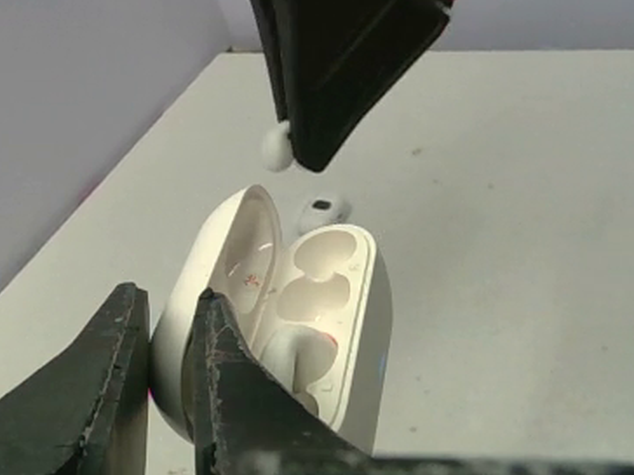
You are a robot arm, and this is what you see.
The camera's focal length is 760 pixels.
In the comparison between the point at 462,287 and the point at 363,423, the closer to the camera is the point at 363,423.
The distance separating the point at 286,79 and the point at 302,225 is roughly 0.449 m.
Comparing the point at 103,367 and the point at 316,100, the more distant object is the point at 316,100.
The point at 154,183 sits 0.888 m from the camera.
